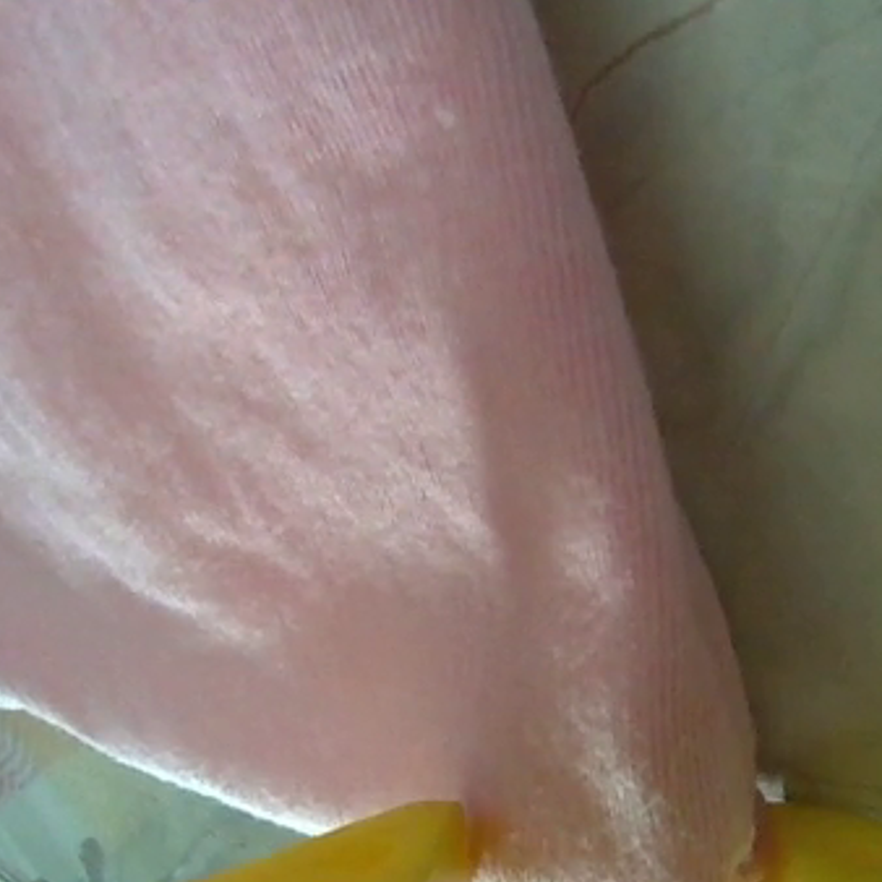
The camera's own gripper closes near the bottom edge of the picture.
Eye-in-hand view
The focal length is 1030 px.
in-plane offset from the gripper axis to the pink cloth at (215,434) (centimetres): 4 to the left, 3 up
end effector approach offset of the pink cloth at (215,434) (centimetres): 2
